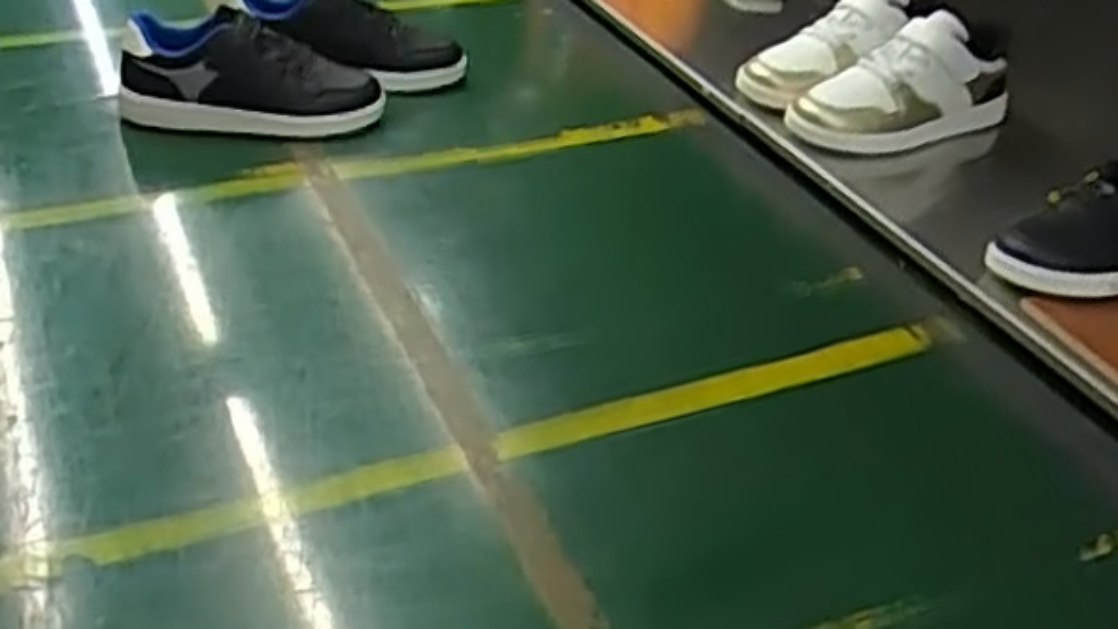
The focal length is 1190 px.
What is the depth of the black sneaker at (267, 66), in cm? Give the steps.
Opposite edges: (119, 72), (386, 92)
True span across the view ≈ 23.5 cm
Apparent span = √((386 − 119)² + (92 − 72)²) = 268 px
Depth = focal length × true span / apparent span = 1190 × 23.5 / 268 = 104.3 cm
